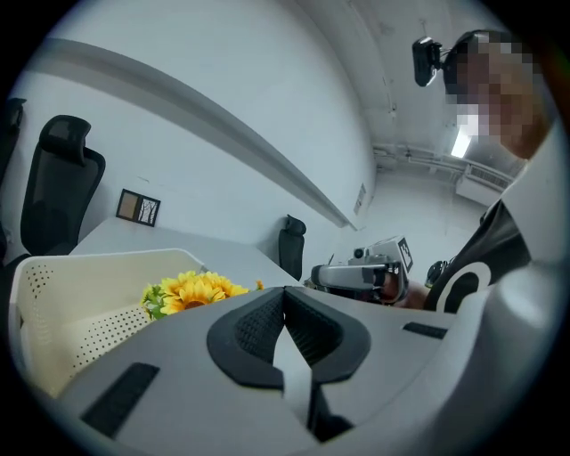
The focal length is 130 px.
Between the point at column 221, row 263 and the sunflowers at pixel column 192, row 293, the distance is 46.0 centimeters.
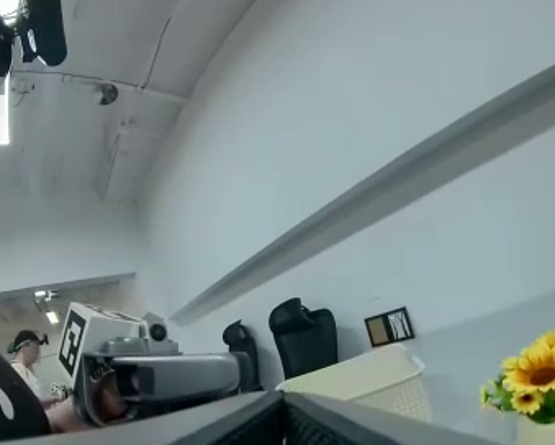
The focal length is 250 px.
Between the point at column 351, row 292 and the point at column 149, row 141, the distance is 221.3 centimeters.
